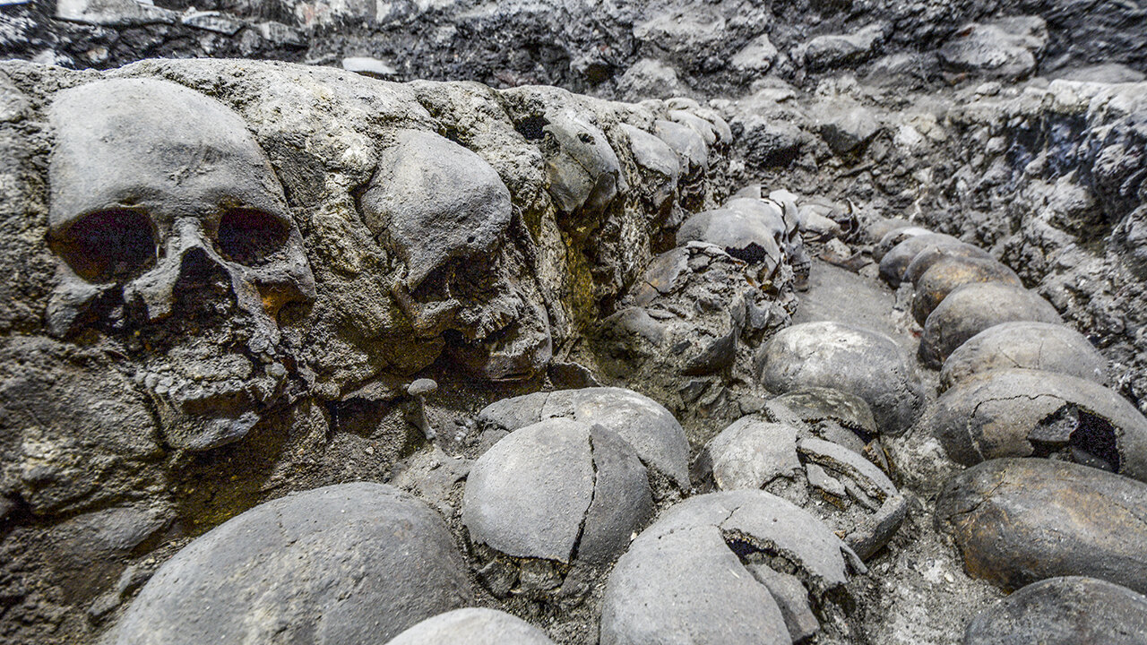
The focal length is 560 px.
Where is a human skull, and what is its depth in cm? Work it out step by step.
Pixel: (175, 252)
Edge pixels: (113, 82), (244, 434)
Size in the image = sqrt((244 - 113)^2 + (434 - 82)^2) = 376 px
Physical size: about 20.0 cm
Depth = focal length * physical size / size in the image = 560 * 20.0 / 376 = 29.8 cm
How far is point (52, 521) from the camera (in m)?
0.28
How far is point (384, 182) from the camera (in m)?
0.38
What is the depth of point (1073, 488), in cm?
36.8
